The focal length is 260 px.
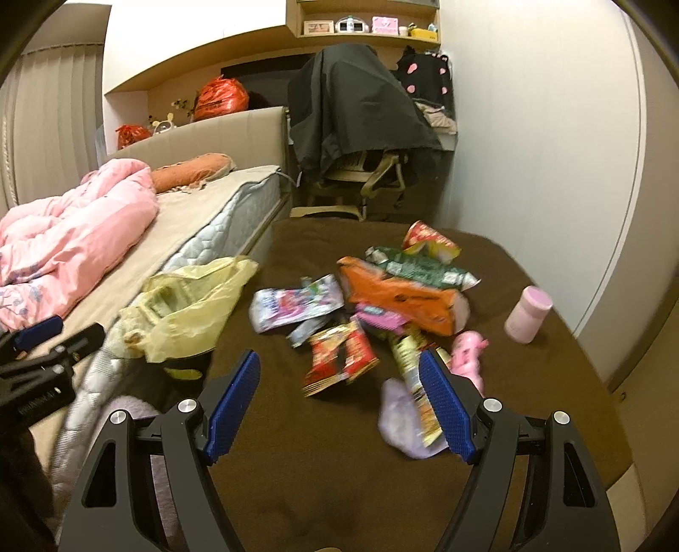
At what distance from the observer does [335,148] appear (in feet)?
3.22

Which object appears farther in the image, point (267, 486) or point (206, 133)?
point (206, 133)

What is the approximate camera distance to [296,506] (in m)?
0.14

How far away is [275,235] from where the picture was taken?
0.52m

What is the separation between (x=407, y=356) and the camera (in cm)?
25.4

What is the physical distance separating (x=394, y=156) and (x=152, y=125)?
1.86 meters

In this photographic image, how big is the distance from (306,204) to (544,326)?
1602mm

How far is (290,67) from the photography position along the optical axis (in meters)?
1.39

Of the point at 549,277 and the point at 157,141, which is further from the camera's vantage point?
the point at 157,141

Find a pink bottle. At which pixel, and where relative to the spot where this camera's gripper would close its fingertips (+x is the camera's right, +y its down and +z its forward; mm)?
[527, 314], offset (252, 4, 160)

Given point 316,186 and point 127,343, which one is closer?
point 127,343

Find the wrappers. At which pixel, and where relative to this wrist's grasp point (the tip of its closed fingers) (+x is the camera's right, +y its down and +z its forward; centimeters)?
(395,293), offset (5.5, -2.8, 13.8)

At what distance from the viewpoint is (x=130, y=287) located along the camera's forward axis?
37.1 centimetres

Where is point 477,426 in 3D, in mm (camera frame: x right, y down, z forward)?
(42, 43, 64)

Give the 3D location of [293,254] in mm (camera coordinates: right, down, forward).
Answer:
(-82, -54, 450)

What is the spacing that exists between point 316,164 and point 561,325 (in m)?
1.10

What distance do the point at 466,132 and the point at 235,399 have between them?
4.676ft

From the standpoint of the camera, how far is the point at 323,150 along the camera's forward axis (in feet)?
3.35

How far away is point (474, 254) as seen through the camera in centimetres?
50.8
